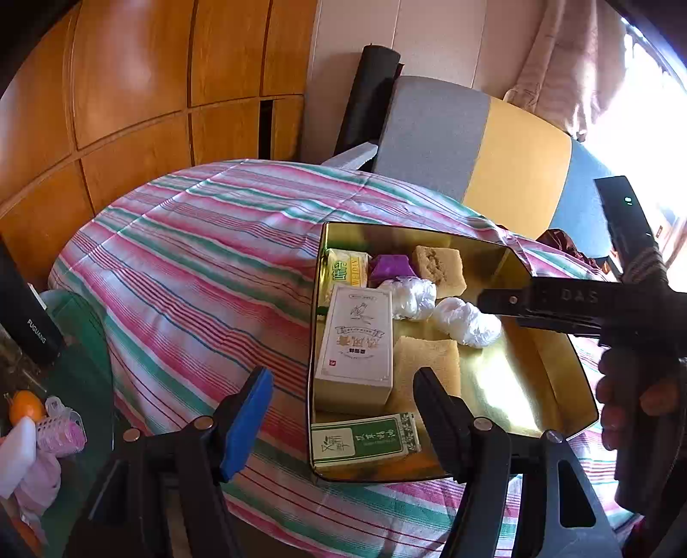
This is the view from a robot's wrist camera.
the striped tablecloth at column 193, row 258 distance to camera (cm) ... 31.0
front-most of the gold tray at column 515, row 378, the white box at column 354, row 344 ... white box
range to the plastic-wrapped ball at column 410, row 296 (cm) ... 25.8
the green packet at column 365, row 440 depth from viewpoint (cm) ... 15.3
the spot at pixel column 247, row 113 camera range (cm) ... 79.3
